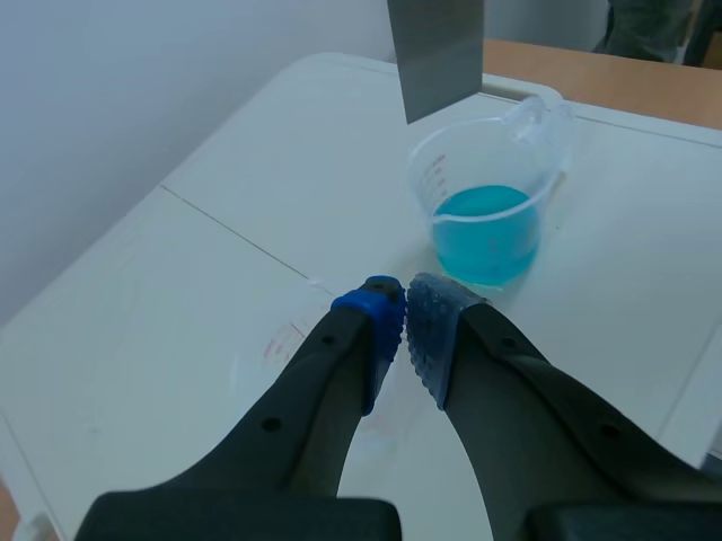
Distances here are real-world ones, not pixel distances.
So how far is pixel (6, 377) from pixel (524, 18)?
=> approximately 1358 mm
is pixel (329, 86) nearer to camera compared to pixel (556, 310)
True or false?
=> false
More than 300 mm between the camera and pixel (6, 377)? True or false?
=> true
Range to pixel (524, 18)?
=> approximately 1191 mm
What's the depth of pixel (216, 417) in this frame?
=> approximately 342 mm
